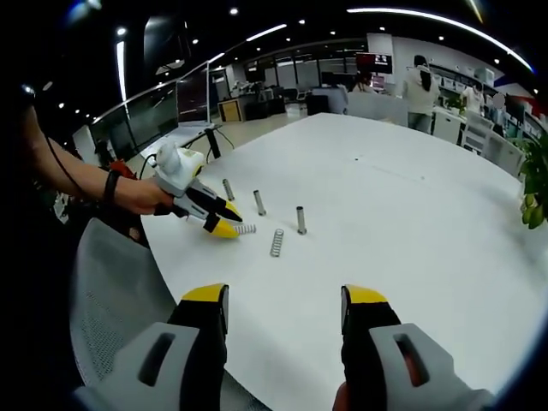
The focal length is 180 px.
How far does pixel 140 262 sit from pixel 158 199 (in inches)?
6.72

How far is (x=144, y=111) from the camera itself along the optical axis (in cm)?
385.1

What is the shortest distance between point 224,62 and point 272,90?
81.39 inches

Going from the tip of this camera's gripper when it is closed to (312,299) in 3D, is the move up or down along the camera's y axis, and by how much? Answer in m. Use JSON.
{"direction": "down", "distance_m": 0.064}

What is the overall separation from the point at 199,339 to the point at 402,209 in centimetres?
40.8

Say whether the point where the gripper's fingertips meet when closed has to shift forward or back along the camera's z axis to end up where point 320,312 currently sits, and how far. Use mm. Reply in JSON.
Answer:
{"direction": "forward", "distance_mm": 87}

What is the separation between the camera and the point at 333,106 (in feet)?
12.845

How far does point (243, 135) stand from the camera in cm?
358.8

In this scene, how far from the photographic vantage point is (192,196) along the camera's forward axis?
12.18 inches

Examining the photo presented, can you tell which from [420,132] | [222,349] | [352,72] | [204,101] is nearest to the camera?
[222,349]

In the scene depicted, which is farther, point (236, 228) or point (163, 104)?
point (163, 104)

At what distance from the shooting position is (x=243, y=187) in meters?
0.483

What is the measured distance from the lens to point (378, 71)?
6.848 ft

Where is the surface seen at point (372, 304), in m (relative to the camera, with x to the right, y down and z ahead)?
(0.046, 0.047, 0.073)

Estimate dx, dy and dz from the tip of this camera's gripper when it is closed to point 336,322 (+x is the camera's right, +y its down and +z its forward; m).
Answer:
(0.069, 0.086, 0.072)

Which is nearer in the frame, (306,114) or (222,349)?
(222,349)

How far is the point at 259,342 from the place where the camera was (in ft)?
0.625

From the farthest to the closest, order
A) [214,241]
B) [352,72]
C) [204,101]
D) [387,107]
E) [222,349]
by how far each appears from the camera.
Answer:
1. [352,72]
2. [387,107]
3. [204,101]
4. [214,241]
5. [222,349]

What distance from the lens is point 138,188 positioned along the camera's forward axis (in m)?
0.237

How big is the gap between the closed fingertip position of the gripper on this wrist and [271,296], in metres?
0.135

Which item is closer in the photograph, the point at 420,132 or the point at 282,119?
the point at 420,132

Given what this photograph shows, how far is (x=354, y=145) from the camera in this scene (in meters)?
0.603

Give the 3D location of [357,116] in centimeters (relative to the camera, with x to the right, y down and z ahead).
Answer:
(54.1, -66.7, 108.2)

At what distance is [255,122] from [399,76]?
4.454 metres

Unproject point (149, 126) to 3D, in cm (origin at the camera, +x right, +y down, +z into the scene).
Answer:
(-414.4, -263.5, 413.6)

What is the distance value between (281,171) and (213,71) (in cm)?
626.0

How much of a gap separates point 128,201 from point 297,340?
0.338 metres
